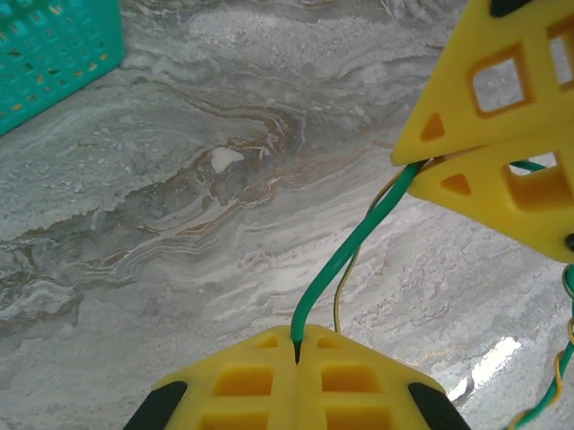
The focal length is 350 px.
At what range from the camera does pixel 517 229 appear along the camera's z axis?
0.069 meters

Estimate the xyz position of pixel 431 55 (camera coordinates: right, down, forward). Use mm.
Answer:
(112, -128, 278)

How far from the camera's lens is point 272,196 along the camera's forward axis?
232mm

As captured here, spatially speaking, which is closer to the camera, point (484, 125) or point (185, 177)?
point (484, 125)

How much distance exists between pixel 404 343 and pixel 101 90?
0.266 meters

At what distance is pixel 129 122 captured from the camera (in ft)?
0.803

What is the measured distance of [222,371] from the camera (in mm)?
70

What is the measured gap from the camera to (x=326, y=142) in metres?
0.248

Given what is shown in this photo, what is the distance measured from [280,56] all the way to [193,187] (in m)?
0.124

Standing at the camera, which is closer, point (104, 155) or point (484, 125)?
point (484, 125)

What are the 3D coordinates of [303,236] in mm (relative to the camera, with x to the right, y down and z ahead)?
(8, 14, 224)

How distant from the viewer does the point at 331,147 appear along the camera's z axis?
24.6cm

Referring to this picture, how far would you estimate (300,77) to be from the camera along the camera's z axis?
10.41 inches

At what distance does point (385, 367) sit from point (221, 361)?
0.108ft

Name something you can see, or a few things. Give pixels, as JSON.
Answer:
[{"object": "yellow cable", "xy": [337, 303]}, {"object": "green cable", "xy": [343, 252]}]

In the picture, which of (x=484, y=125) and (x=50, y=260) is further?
(x=50, y=260)

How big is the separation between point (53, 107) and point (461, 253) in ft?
0.971

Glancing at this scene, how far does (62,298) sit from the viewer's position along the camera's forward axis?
0.670ft
